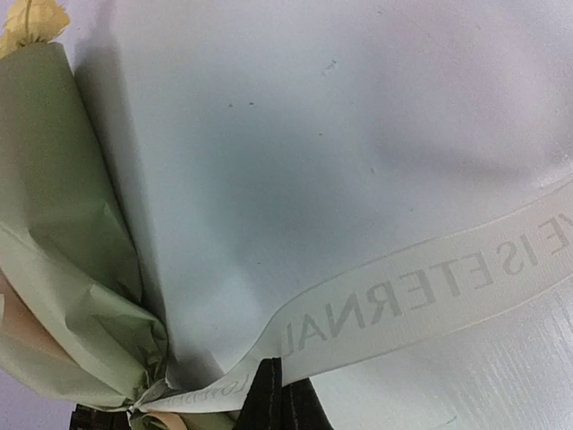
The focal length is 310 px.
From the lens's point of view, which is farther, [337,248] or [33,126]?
[33,126]

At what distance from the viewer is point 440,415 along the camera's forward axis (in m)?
0.10

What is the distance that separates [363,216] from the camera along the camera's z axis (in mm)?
108

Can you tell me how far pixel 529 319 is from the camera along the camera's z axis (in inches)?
2.95

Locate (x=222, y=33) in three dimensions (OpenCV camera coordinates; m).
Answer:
(-0.028, -0.089, 0.132)

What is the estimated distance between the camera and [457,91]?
0.08 meters

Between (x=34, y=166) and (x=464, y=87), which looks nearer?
(x=464, y=87)

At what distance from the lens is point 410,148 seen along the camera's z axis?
0.305ft

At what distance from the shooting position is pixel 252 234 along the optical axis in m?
0.14

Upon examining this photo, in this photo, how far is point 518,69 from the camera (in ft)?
0.22

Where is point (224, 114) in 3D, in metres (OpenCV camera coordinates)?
(-0.027, -0.048, 0.140)

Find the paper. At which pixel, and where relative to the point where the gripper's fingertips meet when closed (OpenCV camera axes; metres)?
(63, 269), offset (-0.135, -0.018, 0.061)

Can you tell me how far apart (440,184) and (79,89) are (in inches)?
13.66

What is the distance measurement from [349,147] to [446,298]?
0.06m

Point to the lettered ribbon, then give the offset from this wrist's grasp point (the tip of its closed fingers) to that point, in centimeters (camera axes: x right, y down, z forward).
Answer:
[421, 296], offset (4.6, -2.4, 0.2)

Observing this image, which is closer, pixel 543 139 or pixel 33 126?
pixel 543 139

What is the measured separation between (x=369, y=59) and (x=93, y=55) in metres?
0.27

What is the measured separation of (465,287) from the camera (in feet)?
0.28

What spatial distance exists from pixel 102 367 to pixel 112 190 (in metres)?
0.13
